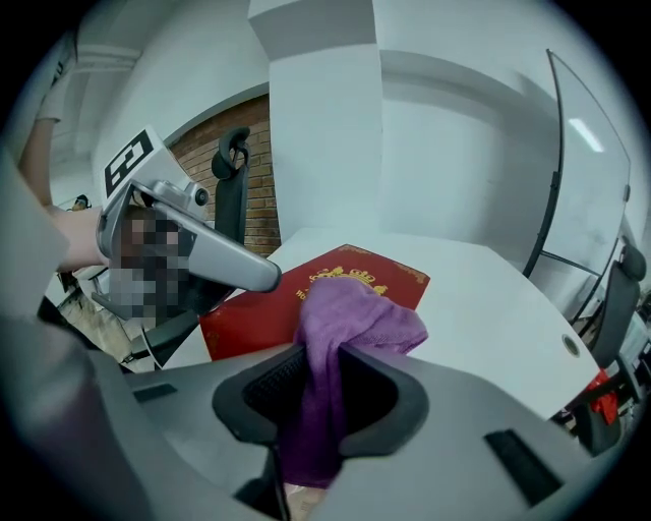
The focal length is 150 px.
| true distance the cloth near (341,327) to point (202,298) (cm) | 12 |
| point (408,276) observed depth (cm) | 21 |
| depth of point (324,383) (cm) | 9 |
